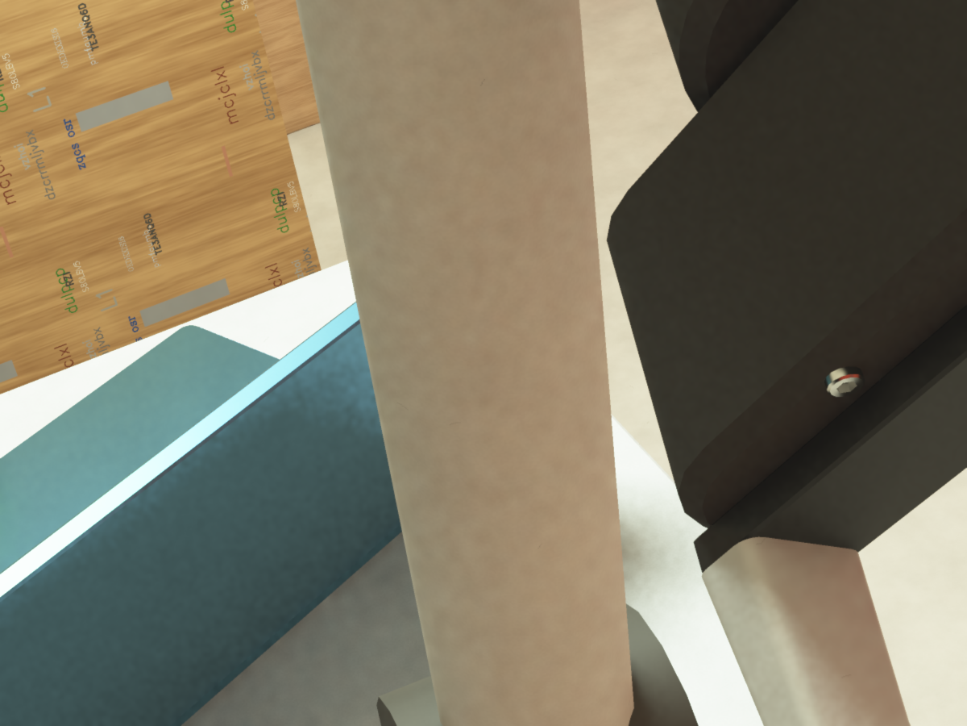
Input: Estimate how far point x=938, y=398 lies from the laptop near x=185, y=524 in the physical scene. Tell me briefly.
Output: Looks like 46.7 cm.
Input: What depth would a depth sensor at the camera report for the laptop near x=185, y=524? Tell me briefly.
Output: Close to 68.1 cm.
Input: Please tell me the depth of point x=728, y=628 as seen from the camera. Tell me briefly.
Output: It's 26.8 cm away.
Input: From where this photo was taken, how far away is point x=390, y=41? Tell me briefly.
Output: I'd say 35.8 cm.
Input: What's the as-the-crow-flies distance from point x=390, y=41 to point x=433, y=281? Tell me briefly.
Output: Looks like 6.0 cm.
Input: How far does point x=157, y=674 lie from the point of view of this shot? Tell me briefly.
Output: Maybe 74.6 cm.
